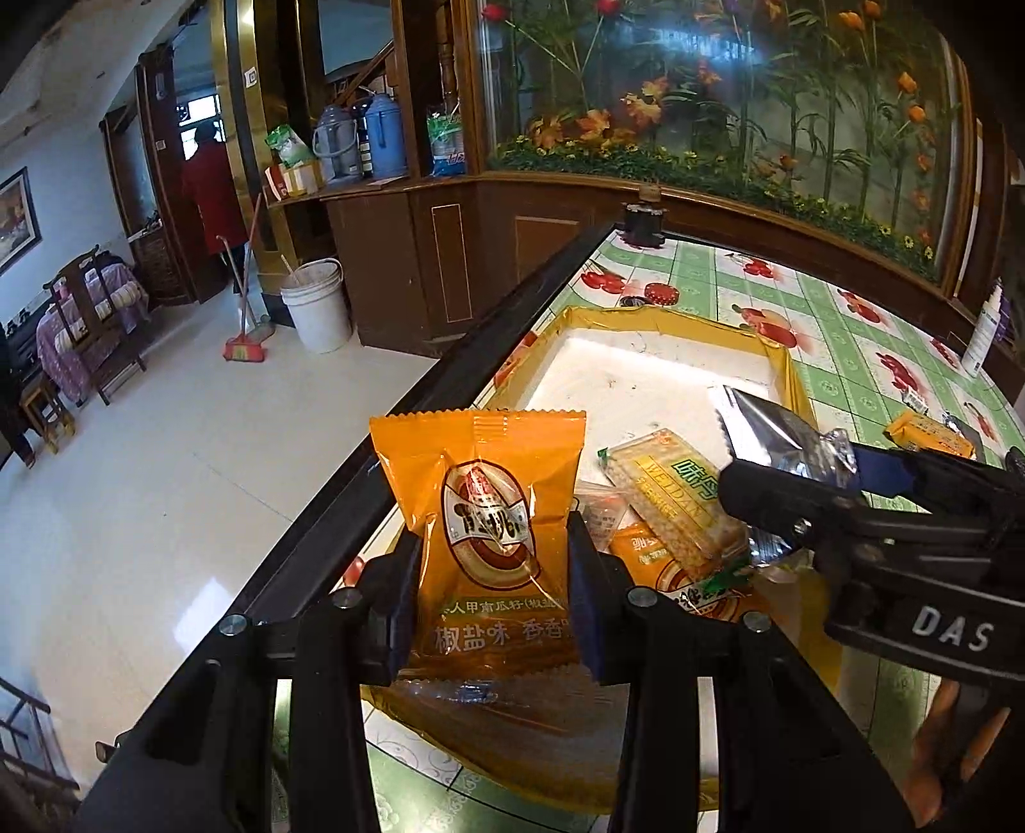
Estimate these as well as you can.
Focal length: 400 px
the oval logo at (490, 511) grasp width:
2.3 cm
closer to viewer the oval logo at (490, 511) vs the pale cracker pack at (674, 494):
The oval logo
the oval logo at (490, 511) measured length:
3.5 cm
